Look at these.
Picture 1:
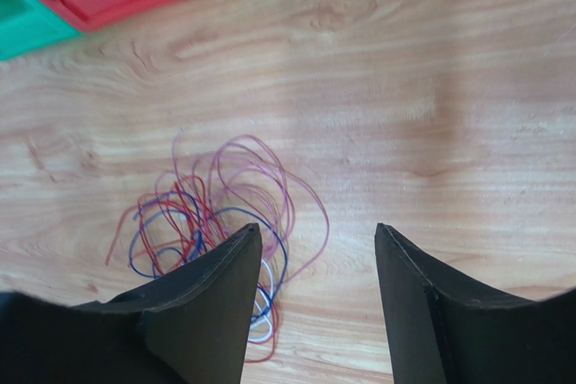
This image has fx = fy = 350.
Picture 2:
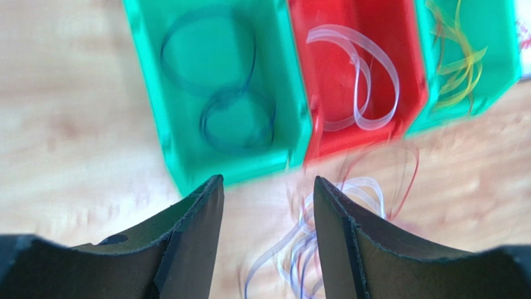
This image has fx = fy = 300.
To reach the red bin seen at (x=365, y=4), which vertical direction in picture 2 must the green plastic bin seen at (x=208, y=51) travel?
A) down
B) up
B
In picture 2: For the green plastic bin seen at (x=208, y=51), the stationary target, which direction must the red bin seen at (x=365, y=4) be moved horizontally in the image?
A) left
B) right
A
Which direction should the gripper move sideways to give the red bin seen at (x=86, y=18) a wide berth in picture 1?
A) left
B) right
B
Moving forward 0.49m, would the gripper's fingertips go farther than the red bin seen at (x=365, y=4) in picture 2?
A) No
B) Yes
B
